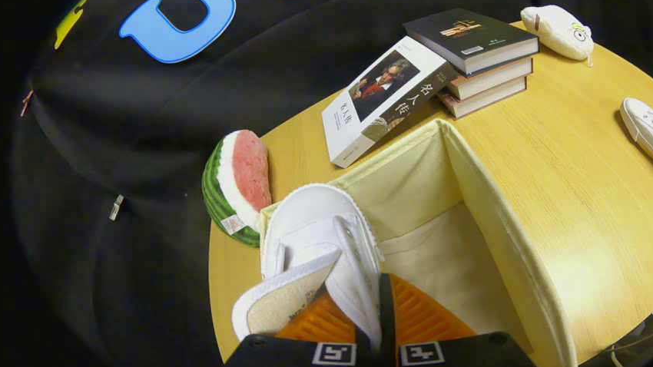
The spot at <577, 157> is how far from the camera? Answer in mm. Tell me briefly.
226 millimetres from the camera.
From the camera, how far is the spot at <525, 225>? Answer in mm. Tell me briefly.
Around 242 millimetres.
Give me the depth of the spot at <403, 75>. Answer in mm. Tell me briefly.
About 363 millimetres from the camera.
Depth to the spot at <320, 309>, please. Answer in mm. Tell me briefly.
Approximately 104 millimetres.
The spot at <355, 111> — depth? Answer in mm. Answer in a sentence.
It's about 433 millimetres away.
